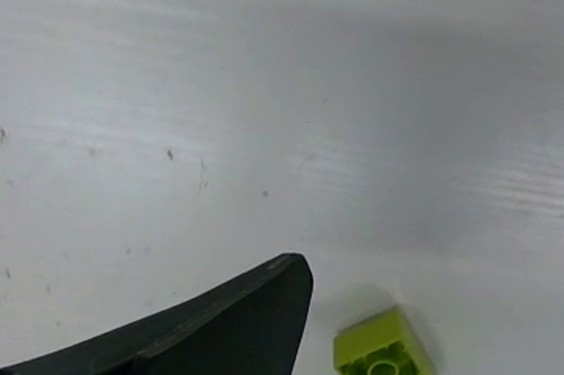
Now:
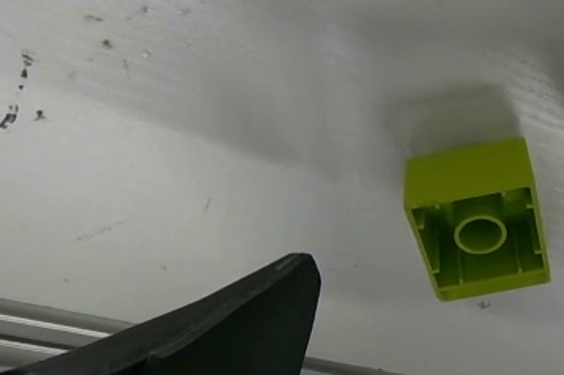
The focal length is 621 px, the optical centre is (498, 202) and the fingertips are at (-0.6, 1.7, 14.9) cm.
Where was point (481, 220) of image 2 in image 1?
[381, 364]
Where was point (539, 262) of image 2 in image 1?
out of view
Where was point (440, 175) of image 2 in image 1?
[354, 341]
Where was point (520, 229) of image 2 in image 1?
[408, 362]
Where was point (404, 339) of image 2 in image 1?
out of view
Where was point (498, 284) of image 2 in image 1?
out of view
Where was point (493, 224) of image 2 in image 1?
[389, 365]
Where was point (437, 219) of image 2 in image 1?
[359, 367]
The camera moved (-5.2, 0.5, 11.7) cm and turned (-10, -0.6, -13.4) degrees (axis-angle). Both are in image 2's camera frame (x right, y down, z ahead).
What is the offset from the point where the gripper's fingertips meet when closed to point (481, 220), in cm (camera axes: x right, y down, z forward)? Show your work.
In image 1: (381, 364)
Lens distortion: small
Without the rotation = (381, 364) rotated by (10, 0.6, 13.4) degrees = (370, 223)
Shift in x = 370 - 481 = -111 px
Pixels from centre = 370 - 498 = -128 px
Depth = (focal length * move right - pixels from centre * move ahead) / shift = (621 * (-5.2) - (-128) * 11.7) / (-111) = (-3229.2 - (-1497.6)) / (-111) = -1731.6 / (-111) = 15.6 cm
Right of the camera = (x - centre x) * depth / focal length = (481 - 498) * 15.6 / 621 = -0.4 cm
Down from the camera = (y - centre y) * depth / focal length = (220 - 202) * 15.6 / 621 = 0.5 cm
Offset = (right, down, depth) - fingertips = (-0.4, 0.5, 15.6) - (-0.6, 1.7, 14.9) = (0.2, -1.2, 0.7) cm
Between the fingers? maybe
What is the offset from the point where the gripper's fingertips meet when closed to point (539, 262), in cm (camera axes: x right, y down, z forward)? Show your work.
In image 1: out of view, so can't triangulate
Depth by eye ≈ 16.5 cm
Right of the camera = (x - centre x) * depth / focal length = (539 - 498) * 16.5 / 621 = 1.1 cm
Down from the camera = (y - centre y) * depth / focal length = (262 - 202) * 16.5 / 621 = 1.6 cm
Offset = (right, down, depth) - fingertips = (1.1, 1.6, 16.5) - (-0.6, 1.7, 14.9) = (1.7, -0.1, 1.6) cm
Between the fingers? maybe
